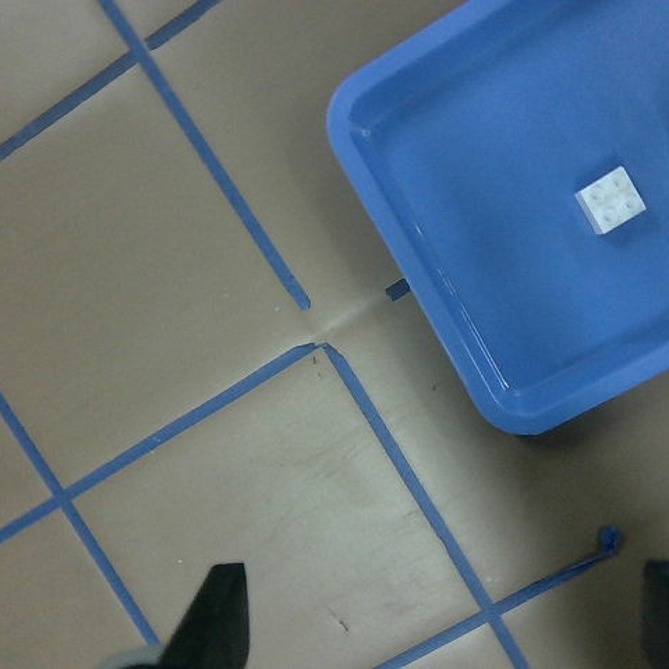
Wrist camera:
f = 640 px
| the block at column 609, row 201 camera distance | 44.5 cm |
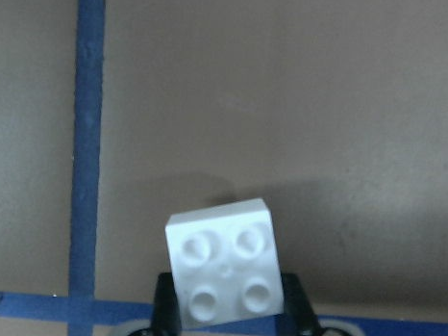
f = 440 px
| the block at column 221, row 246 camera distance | 14.7 cm |
